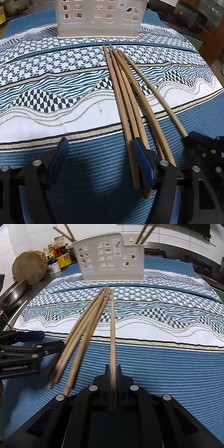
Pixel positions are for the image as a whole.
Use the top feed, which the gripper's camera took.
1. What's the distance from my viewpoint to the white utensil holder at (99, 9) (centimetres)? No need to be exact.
about 16 centimetres
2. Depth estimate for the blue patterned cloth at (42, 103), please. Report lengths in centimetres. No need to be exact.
about 13 centimetres
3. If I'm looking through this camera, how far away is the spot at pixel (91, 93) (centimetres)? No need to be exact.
about 16 centimetres
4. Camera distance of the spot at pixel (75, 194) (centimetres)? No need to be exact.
about 10 centimetres
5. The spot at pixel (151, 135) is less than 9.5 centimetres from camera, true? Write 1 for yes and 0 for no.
0
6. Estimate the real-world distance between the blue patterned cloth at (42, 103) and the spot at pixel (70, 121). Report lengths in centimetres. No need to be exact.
about 5 centimetres
